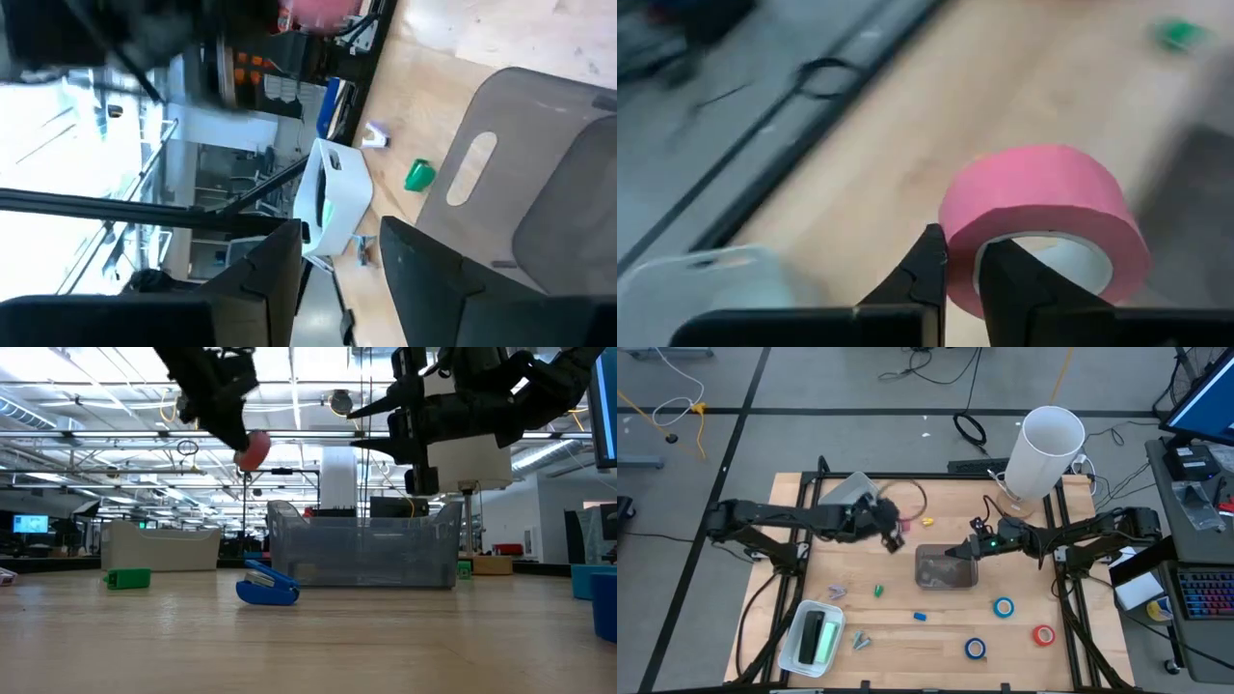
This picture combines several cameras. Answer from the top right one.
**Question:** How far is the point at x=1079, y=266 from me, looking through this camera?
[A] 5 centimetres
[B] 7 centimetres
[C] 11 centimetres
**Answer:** C

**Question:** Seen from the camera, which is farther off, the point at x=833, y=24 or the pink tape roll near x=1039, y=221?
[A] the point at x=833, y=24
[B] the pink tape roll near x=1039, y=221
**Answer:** A

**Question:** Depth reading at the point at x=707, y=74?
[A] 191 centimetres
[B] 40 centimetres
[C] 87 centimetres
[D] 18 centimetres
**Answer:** A

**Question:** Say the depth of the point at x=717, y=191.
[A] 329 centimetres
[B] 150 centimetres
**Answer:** B

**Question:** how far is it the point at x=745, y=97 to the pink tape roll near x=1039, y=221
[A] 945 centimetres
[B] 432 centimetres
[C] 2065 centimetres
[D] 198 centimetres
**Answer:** D

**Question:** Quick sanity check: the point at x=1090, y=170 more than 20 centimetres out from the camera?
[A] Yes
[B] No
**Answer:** B

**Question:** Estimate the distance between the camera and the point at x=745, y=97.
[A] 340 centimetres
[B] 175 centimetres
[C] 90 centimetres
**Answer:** B

